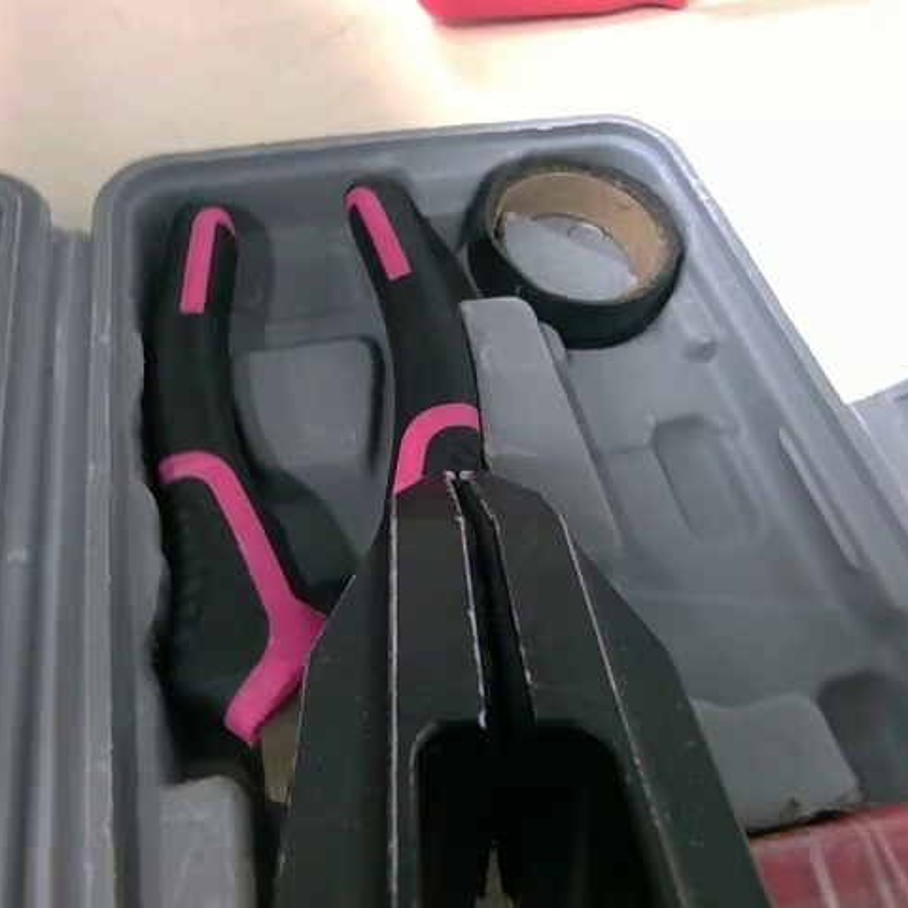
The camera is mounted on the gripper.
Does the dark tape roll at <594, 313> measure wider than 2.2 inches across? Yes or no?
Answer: no
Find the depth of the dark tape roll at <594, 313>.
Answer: approximately 5.0 inches
